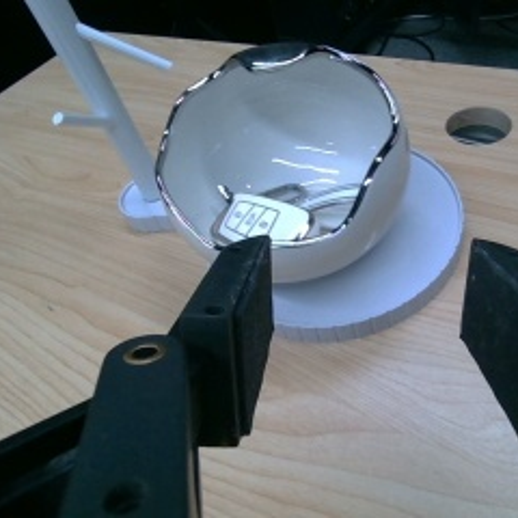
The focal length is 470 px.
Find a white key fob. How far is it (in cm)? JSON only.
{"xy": [257, 214], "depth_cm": 26.6}
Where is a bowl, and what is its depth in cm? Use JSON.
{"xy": [283, 162], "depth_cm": 30.4}
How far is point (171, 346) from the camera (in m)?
0.071
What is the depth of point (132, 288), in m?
0.317
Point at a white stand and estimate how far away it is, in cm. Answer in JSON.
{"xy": [70, 35], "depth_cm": 26.3}
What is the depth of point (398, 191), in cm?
23.7
